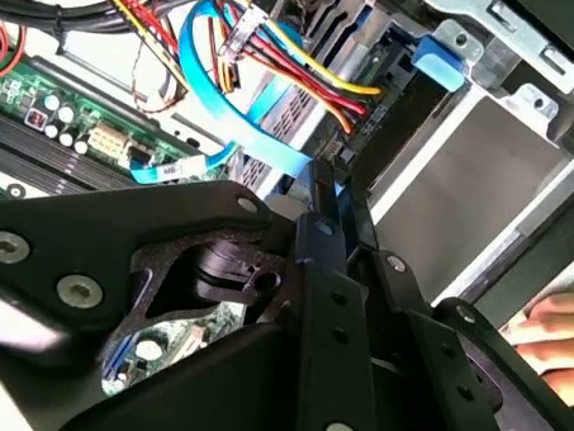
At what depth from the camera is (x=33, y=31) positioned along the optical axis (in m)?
0.279

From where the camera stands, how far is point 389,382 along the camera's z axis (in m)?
0.089

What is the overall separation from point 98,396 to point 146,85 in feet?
0.852

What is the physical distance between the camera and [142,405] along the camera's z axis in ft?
0.210

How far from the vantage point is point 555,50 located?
0.146 metres

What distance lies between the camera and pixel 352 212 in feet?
0.468

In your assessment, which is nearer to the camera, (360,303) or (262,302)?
(360,303)

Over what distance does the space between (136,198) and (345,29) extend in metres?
0.137

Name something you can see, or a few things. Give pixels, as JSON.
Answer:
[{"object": "thin blue cable", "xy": [208, 88]}]

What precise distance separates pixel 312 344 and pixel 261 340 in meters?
0.011

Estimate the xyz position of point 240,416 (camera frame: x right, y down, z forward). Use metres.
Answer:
(-0.007, 0.028, 0.069)

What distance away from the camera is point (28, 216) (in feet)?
0.256

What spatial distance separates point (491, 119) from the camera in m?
0.251

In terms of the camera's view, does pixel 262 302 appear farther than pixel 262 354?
Yes

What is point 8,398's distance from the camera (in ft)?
0.214

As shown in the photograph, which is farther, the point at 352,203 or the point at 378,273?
the point at 352,203

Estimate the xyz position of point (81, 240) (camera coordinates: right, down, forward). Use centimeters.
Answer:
(-3.2, 0.4, 7.9)

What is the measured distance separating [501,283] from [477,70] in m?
0.076
